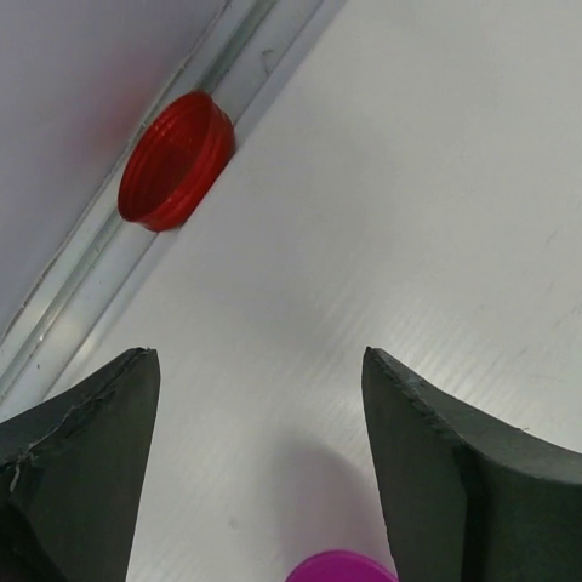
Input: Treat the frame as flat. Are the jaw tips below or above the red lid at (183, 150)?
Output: Below
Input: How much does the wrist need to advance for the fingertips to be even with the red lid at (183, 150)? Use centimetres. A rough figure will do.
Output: 11 centimetres
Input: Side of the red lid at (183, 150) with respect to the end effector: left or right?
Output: Left
